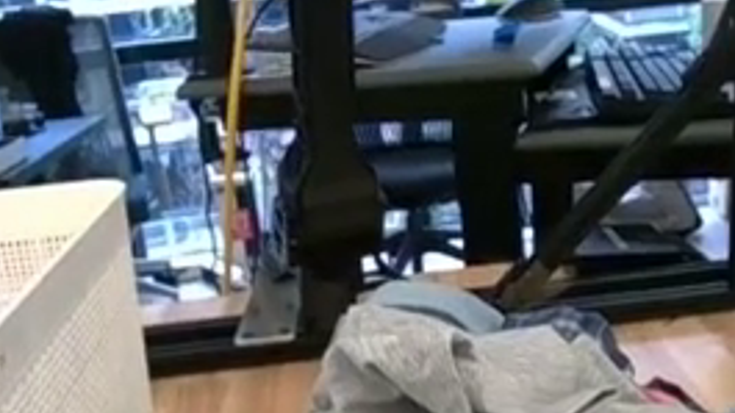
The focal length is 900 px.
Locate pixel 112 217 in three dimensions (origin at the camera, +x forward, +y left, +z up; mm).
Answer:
(449, 124, -7)

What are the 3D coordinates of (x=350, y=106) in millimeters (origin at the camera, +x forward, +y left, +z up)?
(674, 11, 71)

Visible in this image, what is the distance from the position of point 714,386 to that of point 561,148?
502mm

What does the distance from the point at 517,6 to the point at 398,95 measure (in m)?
0.480

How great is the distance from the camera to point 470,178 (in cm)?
118.3

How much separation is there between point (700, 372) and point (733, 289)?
14.8cm

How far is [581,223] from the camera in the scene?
31.97 inches

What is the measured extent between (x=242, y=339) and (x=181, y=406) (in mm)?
90

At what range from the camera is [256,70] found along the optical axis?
1.233 meters

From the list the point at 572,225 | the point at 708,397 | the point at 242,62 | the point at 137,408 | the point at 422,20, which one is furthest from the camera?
the point at 422,20

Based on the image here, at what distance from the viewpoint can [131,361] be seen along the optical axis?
1.527 feet

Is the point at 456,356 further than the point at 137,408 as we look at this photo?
No

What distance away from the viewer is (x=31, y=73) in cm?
326.5

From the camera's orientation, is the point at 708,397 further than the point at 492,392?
Yes

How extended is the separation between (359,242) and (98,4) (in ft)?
9.612

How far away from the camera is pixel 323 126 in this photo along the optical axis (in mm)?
672

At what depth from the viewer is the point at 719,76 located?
76.7 centimetres

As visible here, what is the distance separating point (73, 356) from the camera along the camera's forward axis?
0.370 meters

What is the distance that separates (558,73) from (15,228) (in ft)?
3.133

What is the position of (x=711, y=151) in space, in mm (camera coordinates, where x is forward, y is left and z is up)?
(1045, -404, 64)

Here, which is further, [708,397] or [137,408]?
[708,397]

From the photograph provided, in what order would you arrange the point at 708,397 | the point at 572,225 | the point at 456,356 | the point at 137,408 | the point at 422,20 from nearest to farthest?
the point at 456,356 < the point at 137,408 < the point at 708,397 < the point at 572,225 < the point at 422,20

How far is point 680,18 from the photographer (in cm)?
337.3
